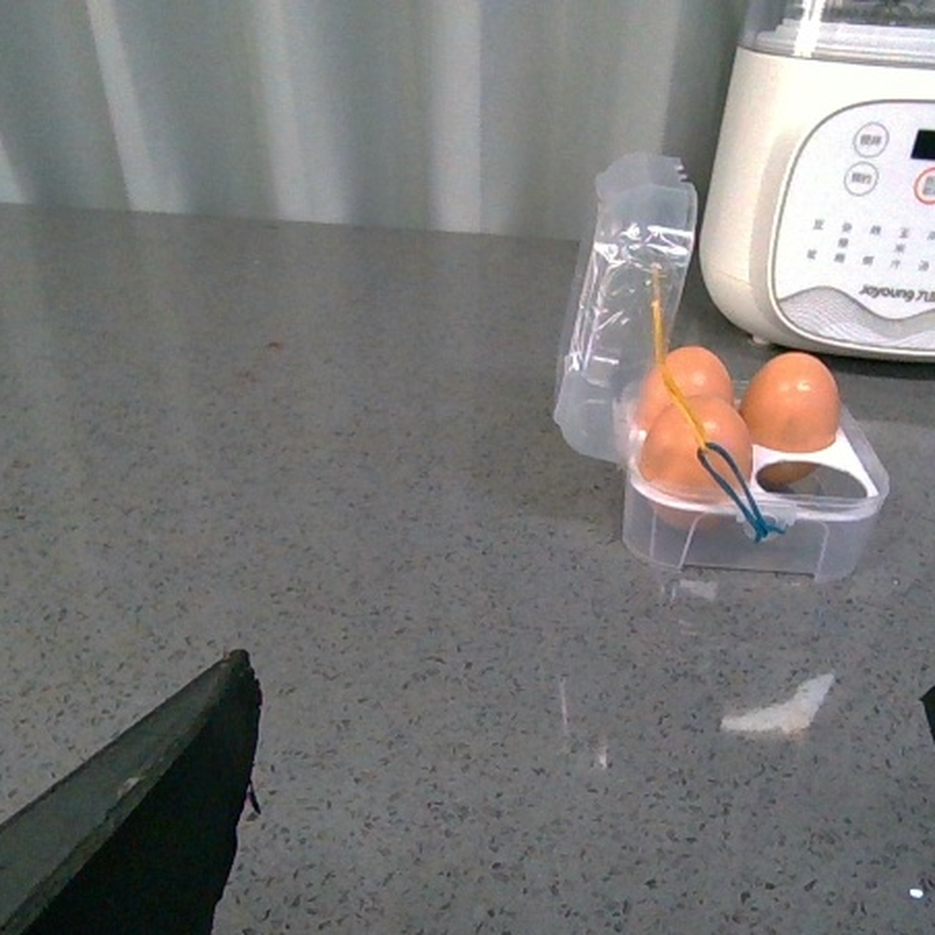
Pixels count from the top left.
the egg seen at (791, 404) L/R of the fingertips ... right
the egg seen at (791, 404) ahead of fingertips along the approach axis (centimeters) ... 23.6
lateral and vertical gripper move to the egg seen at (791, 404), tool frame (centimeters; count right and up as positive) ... 10.2, -6.2
